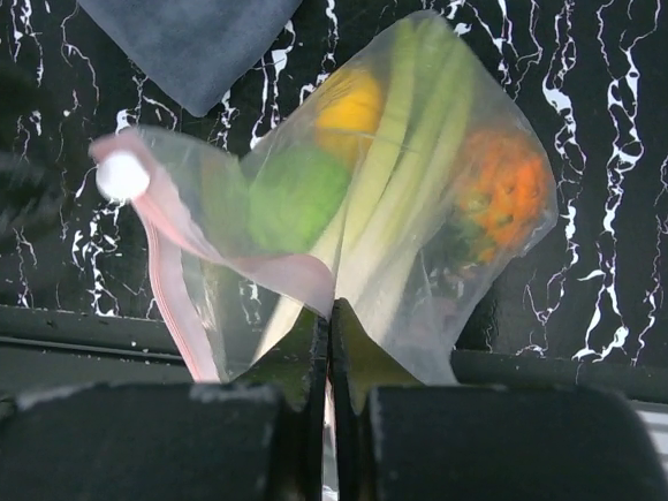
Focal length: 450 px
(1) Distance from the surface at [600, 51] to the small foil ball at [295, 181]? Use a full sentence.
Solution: I can't spot any small foil ball.
